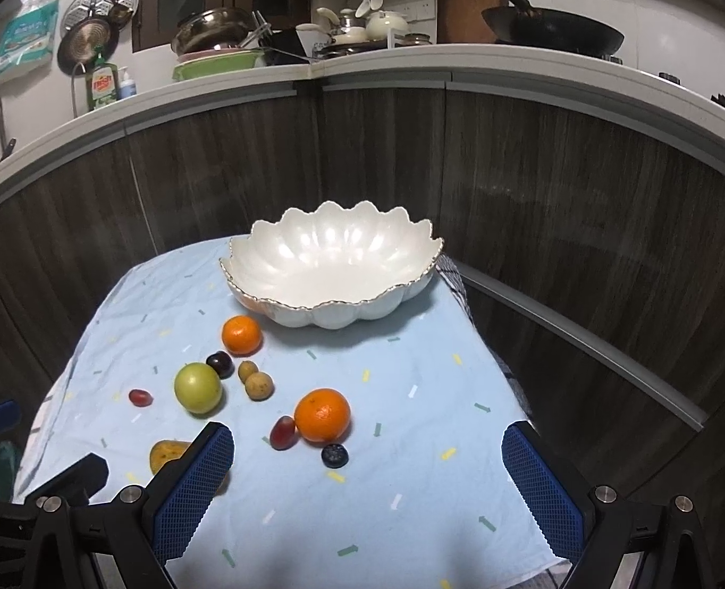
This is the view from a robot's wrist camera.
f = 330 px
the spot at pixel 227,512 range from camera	19.6 cm
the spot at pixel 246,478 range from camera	22.2 cm
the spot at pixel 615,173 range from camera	30.0 cm
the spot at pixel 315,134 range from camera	75.0 cm
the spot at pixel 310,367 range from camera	32.7 cm
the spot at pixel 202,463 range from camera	7.9 cm
